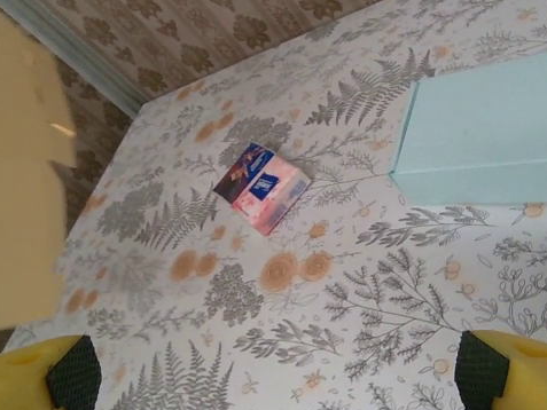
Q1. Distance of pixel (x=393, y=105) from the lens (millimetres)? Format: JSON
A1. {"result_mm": 452}

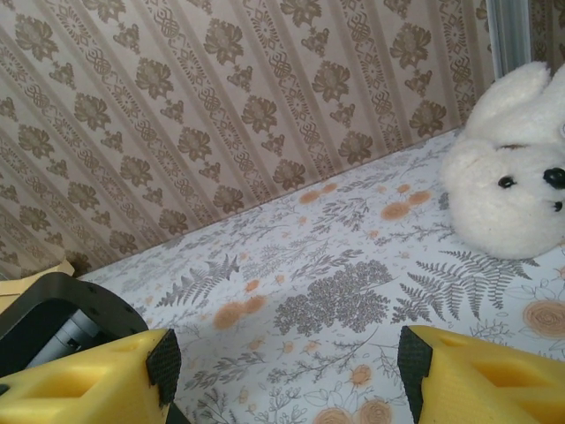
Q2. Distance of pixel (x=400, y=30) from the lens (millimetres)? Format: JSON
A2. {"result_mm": 561}

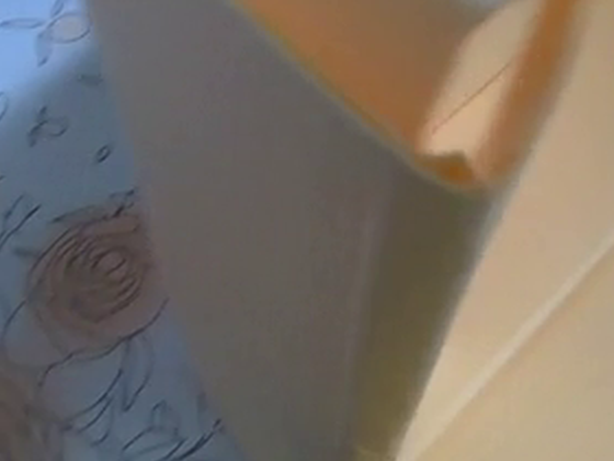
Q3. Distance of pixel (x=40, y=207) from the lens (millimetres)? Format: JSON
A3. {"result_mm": 160}

